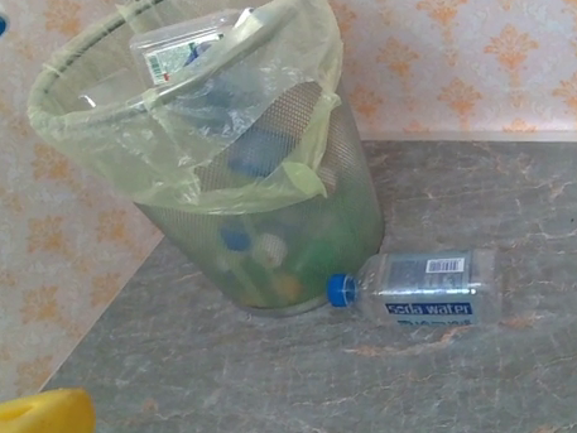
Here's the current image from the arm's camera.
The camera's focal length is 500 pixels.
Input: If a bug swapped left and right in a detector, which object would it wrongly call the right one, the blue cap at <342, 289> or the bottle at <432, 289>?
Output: The blue cap
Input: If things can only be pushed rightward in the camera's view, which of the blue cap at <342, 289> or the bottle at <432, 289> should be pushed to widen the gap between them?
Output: The bottle
